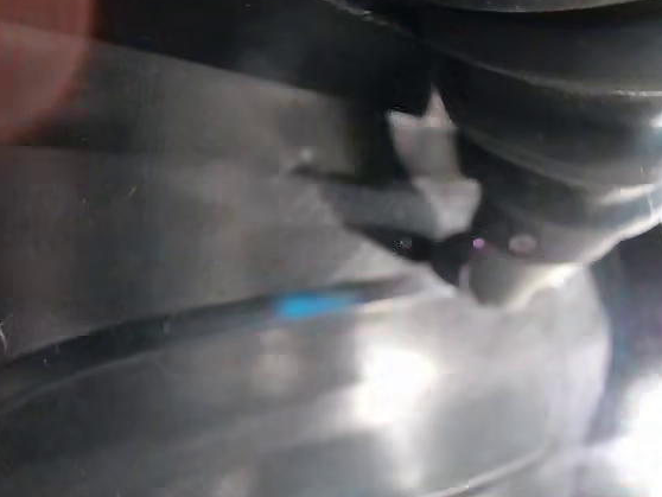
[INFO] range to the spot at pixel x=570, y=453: 0.135 m
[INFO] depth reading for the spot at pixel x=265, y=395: 0.086 m
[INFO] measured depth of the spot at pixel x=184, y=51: 0.070 m
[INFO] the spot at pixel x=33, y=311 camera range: 0.064 m
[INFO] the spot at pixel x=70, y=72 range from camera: 0.063 m
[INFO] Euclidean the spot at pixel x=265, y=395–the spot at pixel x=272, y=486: 0.020 m
